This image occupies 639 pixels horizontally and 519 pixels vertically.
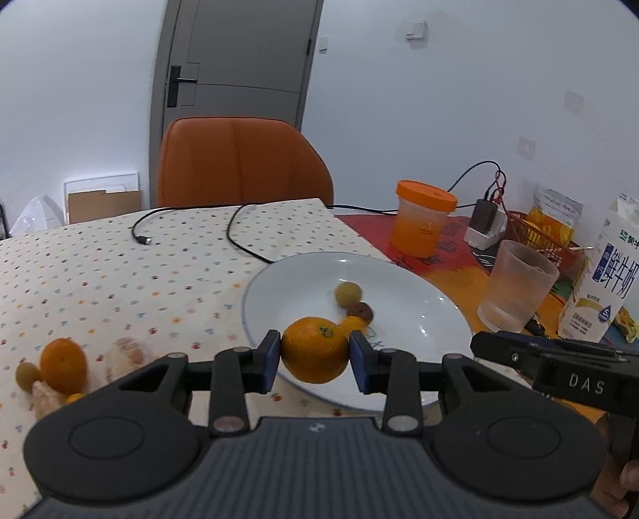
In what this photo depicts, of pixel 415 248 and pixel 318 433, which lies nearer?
pixel 318 433

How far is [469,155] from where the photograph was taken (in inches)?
30.94

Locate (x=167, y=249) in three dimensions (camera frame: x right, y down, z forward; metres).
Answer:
(-0.195, -0.022, 0.356)

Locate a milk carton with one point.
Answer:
(599, 280)

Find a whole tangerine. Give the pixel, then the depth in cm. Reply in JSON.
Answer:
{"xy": [309, 339], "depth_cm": 12.5}

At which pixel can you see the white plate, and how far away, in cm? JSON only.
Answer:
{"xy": [419, 303], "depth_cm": 30.3}

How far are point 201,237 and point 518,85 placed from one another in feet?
2.878

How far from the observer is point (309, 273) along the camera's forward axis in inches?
12.32

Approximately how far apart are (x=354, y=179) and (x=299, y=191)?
25.15 inches

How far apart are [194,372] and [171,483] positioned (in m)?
0.049

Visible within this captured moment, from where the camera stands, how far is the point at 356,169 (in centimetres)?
129.9

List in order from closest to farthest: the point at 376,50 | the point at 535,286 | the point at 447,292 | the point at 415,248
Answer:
1. the point at 535,286
2. the point at 447,292
3. the point at 415,248
4. the point at 376,50

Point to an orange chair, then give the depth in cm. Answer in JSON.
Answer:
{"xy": [239, 160], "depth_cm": 66.1}

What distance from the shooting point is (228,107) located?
55.96 inches

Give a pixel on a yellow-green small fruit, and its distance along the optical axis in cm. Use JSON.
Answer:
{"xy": [348, 294], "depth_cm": 29.4}

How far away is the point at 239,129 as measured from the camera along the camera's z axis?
2.132 feet

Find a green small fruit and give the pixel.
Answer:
[27,375]

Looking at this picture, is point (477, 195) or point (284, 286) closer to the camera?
point (284, 286)

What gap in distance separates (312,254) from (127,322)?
204mm

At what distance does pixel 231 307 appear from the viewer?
11.12 inches

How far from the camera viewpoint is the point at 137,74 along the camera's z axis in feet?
3.545

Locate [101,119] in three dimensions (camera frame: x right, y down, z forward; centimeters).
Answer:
(-112.4, -76.9, 110.3)

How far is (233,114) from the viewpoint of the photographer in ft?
4.764
